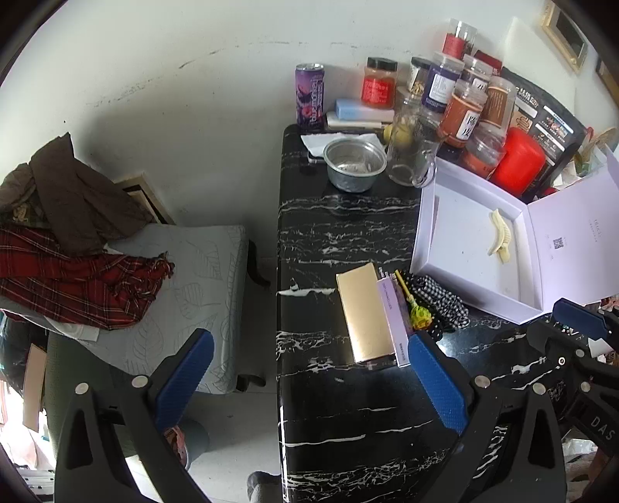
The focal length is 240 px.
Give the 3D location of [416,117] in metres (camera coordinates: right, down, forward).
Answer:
(0.215, -0.289, 0.375)

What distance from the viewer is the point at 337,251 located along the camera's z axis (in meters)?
0.318

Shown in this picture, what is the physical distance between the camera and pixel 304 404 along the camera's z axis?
0.230 m

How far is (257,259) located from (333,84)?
76.8 centimetres

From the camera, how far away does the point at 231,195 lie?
2.221 feet

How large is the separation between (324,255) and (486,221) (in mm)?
315

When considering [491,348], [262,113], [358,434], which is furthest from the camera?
[262,113]

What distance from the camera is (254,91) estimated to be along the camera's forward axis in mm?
401

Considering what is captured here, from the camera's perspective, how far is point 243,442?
757 mm

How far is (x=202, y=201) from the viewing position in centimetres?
69.1

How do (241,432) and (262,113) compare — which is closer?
(262,113)

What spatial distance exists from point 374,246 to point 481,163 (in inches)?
10.89

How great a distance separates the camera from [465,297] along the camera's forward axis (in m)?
0.268

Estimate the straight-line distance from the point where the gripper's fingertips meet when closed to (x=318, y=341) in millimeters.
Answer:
146

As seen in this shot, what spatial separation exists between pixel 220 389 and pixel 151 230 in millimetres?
524

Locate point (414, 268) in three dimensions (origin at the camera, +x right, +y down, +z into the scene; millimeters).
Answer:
(139, 9, 292)

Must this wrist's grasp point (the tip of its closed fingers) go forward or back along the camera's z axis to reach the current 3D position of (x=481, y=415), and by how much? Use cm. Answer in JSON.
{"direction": "back", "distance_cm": 8.4}

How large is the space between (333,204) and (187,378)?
32.1cm

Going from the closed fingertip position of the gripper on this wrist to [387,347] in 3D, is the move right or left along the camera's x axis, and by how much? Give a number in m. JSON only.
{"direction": "right", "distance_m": 0.076}

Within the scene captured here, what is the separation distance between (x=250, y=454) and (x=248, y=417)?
0.602ft

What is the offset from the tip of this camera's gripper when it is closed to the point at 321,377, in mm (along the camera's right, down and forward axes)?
(14, 95, 114)

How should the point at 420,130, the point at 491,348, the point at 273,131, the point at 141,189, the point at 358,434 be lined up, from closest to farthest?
1. the point at 358,434
2. the point at 491,348
3. the point at 420,130
4. the point at 273,131
5. the point at 141,189

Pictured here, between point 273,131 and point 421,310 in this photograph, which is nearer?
point 421,310

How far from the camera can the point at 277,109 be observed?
0.446 metres

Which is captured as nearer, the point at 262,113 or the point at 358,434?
the point at 358,434

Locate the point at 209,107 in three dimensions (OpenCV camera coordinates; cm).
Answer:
(-22.4, -34.7, 41.9)

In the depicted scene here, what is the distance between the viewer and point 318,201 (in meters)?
0.359
